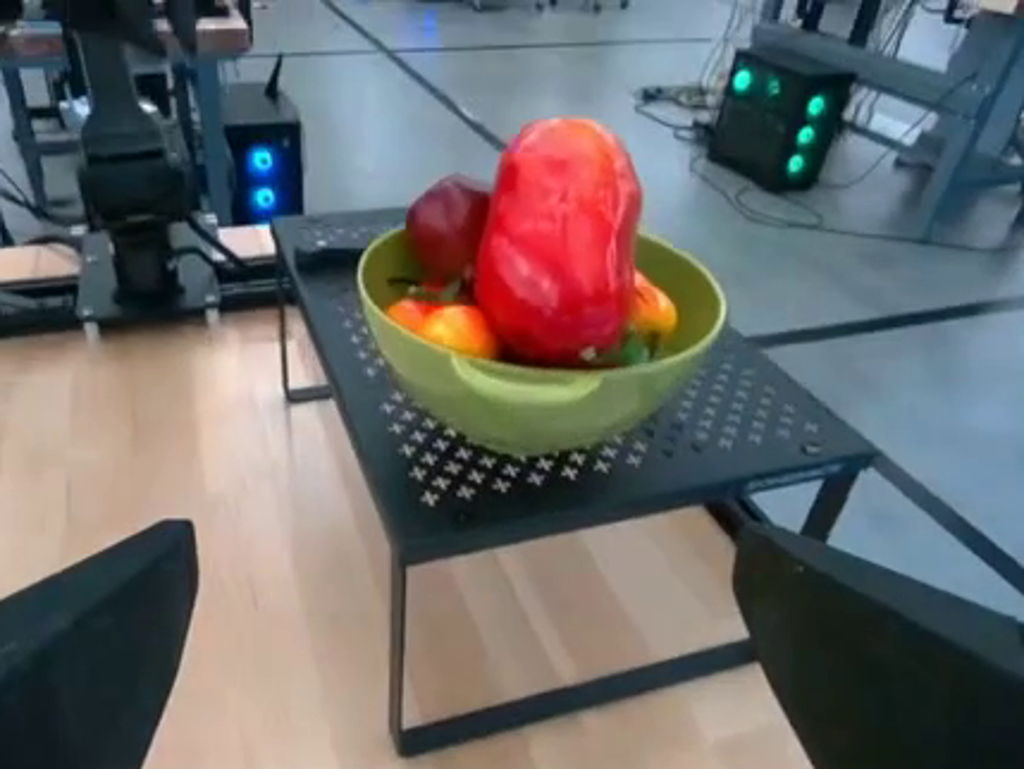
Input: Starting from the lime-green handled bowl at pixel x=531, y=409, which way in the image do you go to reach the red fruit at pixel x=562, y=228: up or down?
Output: Up
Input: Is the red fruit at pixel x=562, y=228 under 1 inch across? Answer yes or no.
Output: No
